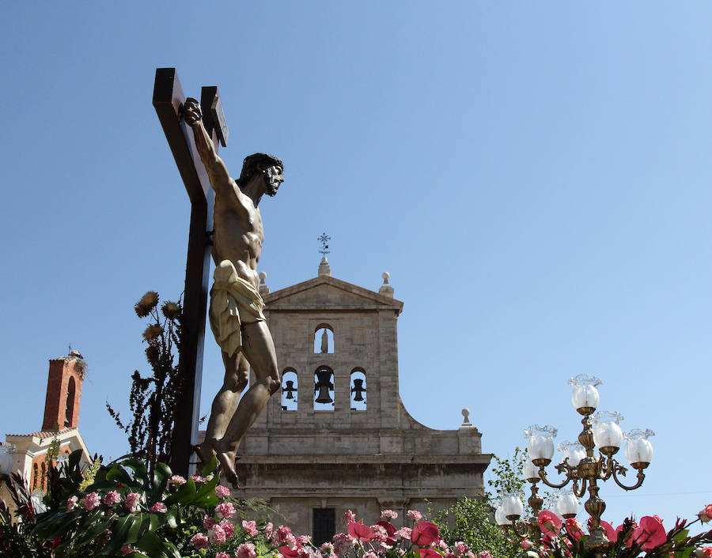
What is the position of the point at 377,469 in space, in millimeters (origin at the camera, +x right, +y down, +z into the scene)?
(661, 5809, 25078)

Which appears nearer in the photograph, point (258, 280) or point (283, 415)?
point (258, 280)

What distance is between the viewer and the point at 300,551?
10.9 ft

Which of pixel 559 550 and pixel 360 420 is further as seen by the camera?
pixel 360 420

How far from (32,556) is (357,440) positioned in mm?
22973

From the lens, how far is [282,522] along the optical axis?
23.9 meters

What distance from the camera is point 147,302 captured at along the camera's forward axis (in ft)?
16.0

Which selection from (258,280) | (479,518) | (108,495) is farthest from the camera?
(479,518)

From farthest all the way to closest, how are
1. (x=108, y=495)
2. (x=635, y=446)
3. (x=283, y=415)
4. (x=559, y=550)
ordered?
1. (x=283, y=415)
2. (x=635, y=446)
3. (x=559, y=550)
4. (x=108, y=495)

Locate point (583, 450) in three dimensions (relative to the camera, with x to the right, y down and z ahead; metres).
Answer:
(2.67, 2.01, 9.70)

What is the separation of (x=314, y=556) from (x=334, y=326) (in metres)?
24.4

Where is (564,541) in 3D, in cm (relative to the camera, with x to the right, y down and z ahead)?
(116, 146, 459)

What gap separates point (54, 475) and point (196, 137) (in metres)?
2.24

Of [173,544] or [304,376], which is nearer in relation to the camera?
[173,544]

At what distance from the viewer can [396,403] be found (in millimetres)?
26641

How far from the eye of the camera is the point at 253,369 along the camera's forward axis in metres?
4.93

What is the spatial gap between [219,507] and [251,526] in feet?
0.50

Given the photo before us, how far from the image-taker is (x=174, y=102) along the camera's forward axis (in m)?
4.81

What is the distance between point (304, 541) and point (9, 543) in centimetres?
120

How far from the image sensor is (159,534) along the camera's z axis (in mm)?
3365

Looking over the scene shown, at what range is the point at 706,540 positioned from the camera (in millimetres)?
4078

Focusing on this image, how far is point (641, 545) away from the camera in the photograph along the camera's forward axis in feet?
13.3

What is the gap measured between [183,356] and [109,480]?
132cm
